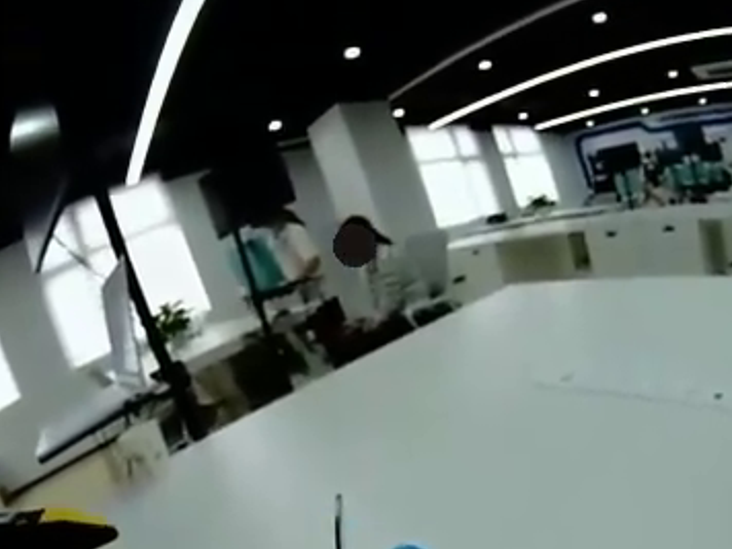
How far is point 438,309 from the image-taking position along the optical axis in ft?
7.50

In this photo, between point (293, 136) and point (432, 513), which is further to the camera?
point (293, 136)

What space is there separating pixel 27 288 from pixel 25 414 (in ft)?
3.95

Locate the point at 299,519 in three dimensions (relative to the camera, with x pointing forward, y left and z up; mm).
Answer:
(356, 63, -227)

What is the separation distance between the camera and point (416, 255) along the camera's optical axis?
7.532 ft

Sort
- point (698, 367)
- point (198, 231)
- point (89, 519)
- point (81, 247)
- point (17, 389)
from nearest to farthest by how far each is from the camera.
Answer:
point (89, 519), point (698, 367), point (17, 389), point (81, 247), point (198, 231)

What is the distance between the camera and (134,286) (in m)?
0.82

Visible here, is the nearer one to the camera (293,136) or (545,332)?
(545,332)

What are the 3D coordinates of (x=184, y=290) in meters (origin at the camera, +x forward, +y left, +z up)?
(4.133, 1.825, -0.098)

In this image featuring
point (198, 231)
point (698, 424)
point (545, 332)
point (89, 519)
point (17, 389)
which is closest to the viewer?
point (89, 519)

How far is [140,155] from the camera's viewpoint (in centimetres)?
338.3

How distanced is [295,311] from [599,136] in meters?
5.47

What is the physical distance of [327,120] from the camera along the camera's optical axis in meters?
4.19

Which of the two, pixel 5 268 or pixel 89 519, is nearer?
pixel 89 519

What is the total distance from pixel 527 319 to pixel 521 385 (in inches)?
12.43

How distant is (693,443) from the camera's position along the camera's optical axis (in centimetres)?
27.7

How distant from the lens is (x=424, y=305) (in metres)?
2.24

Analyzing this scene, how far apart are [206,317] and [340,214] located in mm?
1733

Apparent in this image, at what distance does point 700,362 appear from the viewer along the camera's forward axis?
1.329 ft

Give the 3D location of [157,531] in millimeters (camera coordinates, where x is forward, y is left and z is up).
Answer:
(389, 242, -281)

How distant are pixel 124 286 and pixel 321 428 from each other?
0.45 meters

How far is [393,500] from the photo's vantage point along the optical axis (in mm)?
345

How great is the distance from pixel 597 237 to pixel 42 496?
467.8cm
